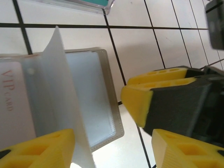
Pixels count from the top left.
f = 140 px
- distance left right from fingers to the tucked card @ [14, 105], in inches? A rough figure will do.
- 3in to the left.
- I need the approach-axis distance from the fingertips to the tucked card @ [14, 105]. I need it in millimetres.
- About 16mm.
